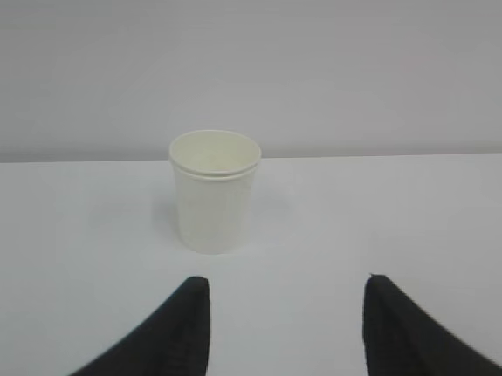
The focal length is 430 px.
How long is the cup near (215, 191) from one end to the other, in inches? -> Approx. 4.1 inches.
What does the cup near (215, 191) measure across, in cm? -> Approx. 5.8 centimeters.
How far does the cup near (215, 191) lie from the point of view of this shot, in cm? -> Approx. 31.6 centimeters.
